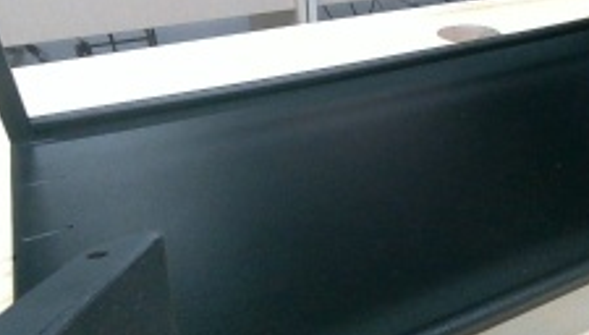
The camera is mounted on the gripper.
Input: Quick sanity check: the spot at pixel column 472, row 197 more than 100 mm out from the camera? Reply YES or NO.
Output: YES
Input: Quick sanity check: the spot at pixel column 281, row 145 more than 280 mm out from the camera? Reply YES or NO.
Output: NO
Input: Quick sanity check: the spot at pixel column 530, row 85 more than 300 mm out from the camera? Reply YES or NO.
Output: NO
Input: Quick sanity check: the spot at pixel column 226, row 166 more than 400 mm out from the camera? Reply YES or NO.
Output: NO
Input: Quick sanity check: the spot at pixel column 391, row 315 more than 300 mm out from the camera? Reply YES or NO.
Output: NO
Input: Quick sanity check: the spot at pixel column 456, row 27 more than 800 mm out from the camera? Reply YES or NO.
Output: NO
